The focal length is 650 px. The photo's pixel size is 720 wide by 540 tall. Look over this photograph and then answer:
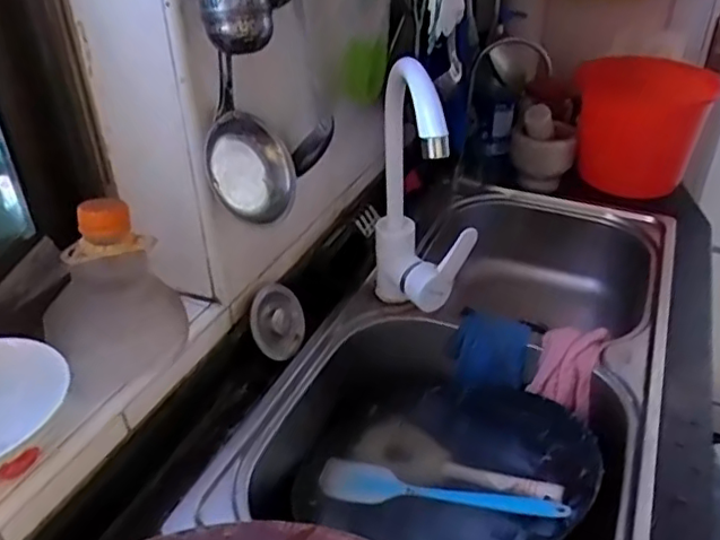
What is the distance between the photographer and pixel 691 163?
1.142 m

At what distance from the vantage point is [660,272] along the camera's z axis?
820mm

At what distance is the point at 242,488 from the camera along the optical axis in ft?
2.015

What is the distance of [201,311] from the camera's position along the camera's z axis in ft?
2.223

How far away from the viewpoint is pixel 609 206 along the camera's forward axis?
979mm

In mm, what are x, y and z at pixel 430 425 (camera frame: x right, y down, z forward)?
(86, 190, 791)

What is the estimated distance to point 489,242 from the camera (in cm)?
104.0

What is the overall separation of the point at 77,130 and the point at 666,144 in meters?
0.936

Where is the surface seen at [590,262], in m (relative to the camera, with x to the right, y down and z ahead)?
(0.361, -0.011, 0.994)

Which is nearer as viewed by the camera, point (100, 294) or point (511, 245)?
point (100, 294)

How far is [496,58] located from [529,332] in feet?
1.424

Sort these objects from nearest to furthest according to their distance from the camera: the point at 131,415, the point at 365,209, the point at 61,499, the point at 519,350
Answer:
1. the point at 61,499
2. the point at 131,415
3. the point at 519,350
4. the point at 365,209

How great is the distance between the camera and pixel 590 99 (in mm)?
1051

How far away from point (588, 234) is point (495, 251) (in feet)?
0.484

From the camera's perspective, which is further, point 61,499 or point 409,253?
point 409,253

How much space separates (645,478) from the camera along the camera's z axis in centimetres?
59.0

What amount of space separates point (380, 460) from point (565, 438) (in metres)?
0.212

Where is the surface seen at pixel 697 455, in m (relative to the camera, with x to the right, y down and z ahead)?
(0.325, 0.179, 0.604)

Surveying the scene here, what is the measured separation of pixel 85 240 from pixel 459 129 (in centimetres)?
63.7

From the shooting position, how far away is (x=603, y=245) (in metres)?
0.976

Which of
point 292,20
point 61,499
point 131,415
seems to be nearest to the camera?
point 61,499

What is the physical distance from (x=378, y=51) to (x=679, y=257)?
488 mm

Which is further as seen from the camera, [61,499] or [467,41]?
[467,41]
